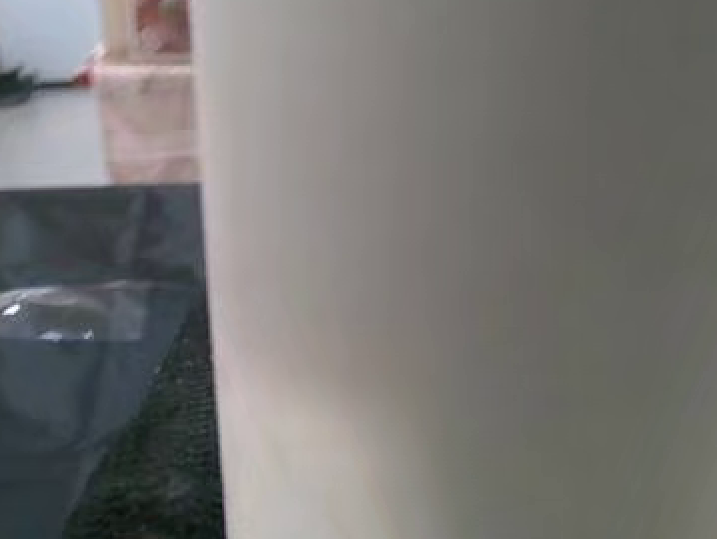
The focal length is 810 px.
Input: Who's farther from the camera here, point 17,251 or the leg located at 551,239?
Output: Point 17,251
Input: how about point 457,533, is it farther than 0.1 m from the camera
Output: No
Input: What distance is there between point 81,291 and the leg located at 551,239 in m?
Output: About 0.483 m
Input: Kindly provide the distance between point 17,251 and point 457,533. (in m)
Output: About 0.543 m
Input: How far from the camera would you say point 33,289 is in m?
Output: About 0.503 m
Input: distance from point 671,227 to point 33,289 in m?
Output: About 0.502 m
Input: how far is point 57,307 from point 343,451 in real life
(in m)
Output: About 0.453 m
